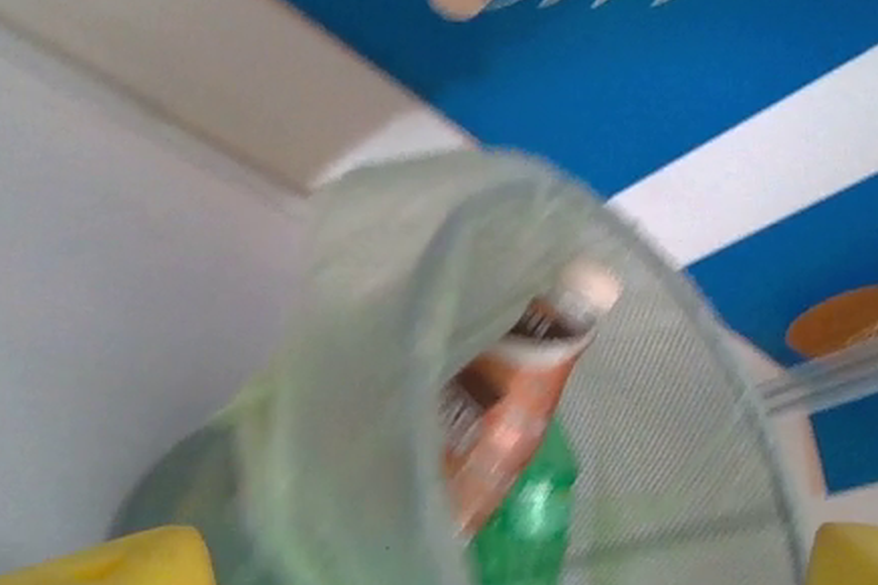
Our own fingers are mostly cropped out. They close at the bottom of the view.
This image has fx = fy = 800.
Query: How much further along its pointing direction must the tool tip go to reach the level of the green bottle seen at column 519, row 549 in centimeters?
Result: Approx. 24.9 cm.
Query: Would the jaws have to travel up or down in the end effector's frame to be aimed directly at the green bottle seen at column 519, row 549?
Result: Down.
